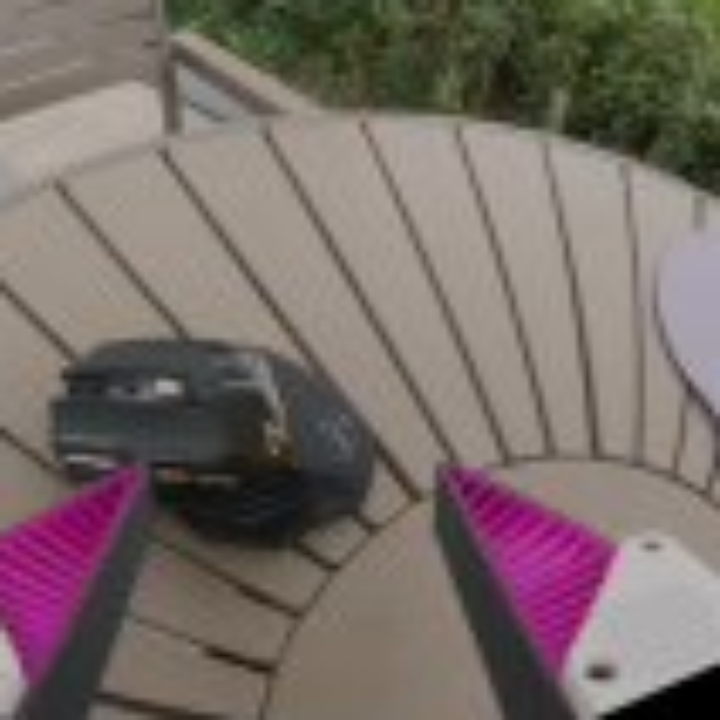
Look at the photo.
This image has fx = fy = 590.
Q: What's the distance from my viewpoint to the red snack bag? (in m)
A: red snack bag not visible
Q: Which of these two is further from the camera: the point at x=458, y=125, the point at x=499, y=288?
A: the point at x=458, y=125
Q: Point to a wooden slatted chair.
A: x=3, y=16
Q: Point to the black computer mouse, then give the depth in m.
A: x=213, y=431, 0.199 m
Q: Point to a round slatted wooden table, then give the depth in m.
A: x=356, y=275, 0.312 m
